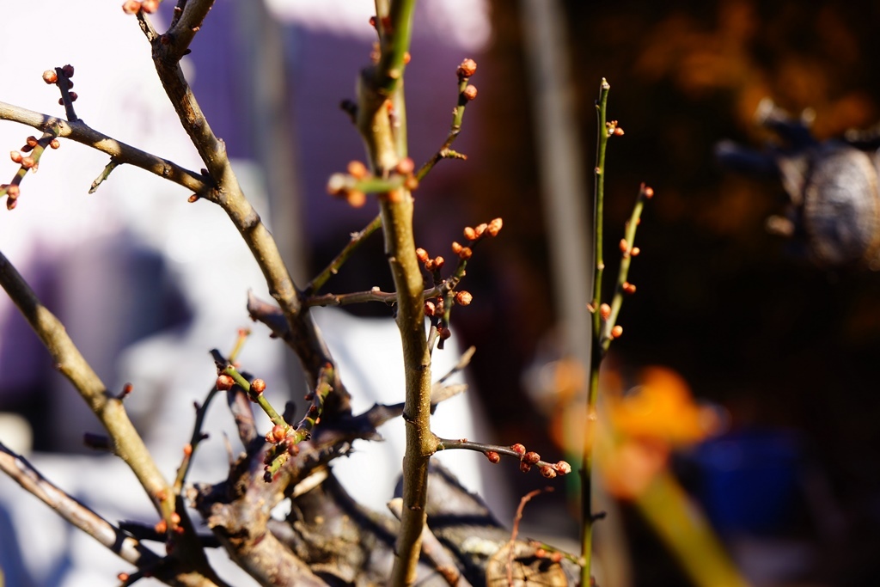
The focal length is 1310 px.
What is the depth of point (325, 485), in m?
0.76
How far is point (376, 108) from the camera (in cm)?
52.4
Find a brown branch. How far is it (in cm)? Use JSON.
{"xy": [243, 208], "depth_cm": 66.8}
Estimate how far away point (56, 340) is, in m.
0.70
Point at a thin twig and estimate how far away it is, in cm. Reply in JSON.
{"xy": [342, 256], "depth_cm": 70.3}
